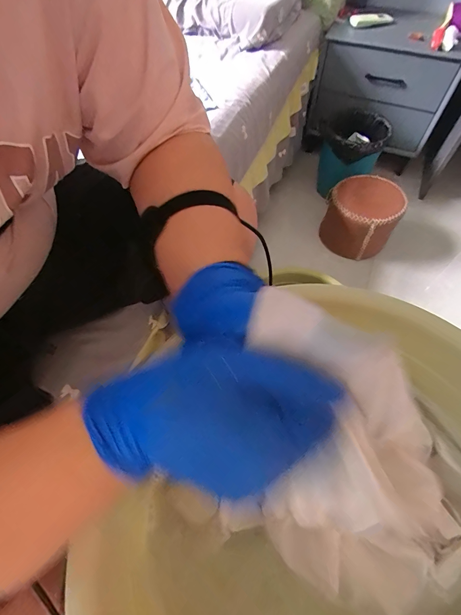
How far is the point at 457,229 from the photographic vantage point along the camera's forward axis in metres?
1.137

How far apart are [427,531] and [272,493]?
7.22 inches

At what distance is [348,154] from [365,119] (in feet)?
0.601

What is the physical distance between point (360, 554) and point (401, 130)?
1.235 meters

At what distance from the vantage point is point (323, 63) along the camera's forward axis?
1.036 m

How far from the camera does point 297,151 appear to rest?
128.6 cm

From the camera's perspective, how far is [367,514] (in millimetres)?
176

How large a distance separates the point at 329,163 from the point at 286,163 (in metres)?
0.150

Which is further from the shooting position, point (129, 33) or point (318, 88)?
point (318, 88)

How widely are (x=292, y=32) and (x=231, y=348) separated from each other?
117.9 cm

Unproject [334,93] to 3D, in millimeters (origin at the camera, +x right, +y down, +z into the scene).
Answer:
(356, -731, 1053)

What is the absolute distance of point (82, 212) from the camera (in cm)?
46.2

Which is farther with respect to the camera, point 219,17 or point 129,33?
point 219,17

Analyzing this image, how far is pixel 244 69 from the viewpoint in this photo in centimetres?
86.4

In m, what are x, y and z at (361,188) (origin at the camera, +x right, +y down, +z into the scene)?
(0.401, -0.366, 0.947)

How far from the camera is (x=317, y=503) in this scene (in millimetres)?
205

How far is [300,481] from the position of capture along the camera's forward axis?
209 mm

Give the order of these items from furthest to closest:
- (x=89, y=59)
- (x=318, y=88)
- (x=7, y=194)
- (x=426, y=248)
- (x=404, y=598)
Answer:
(x=426, y=248), (x=318, y=88), (x=404, y=598), (x=7, y=194), (x=89, y=59)

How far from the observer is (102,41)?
0.731 feet

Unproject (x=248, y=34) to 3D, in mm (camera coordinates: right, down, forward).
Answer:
(50, -781, 884)

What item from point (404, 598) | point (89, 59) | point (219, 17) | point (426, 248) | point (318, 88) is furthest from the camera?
point (426, 248)

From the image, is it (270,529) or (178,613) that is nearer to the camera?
(178,613)

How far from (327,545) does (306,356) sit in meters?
0.236
